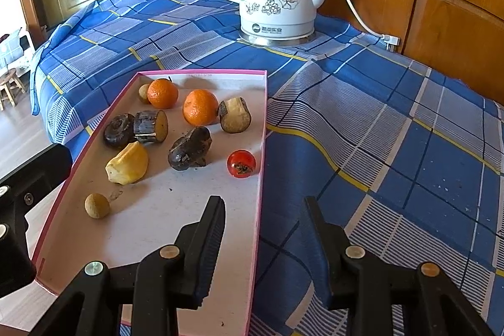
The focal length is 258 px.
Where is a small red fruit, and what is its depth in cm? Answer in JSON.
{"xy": [241, 162], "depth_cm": 22.7}
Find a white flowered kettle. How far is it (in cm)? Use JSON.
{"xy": [276, 0], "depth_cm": 39.9}
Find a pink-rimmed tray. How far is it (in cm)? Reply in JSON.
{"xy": [167, 218], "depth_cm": 20.6}
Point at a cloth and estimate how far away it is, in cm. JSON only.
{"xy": [413, 156], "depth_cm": 27.0}
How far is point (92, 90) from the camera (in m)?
0.364
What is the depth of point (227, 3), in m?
0.677
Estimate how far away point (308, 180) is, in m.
0.223
